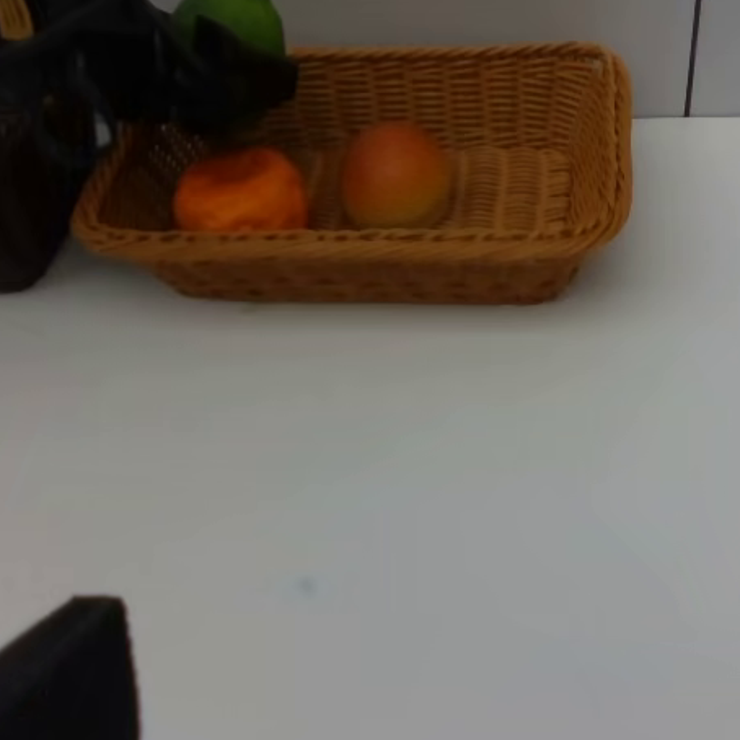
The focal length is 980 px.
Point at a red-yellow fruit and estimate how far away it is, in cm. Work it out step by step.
Location: (396, 175)
Endpoints: (343, 175), (452, 175)
Size in pixels = 452 - 343 = 109 px
Physical size: about 6.4 cm
Distance from the camera = focal length * physical size / size in pixels = 980 * 6.4 / 109 = 57.5 cm
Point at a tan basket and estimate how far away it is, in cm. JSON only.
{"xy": [532, 118], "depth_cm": 62.8}
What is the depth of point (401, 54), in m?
0.604
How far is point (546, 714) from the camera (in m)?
0.387
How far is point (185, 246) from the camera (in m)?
0.506
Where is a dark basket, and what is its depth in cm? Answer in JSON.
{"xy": [10, 199], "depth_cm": 54.0}
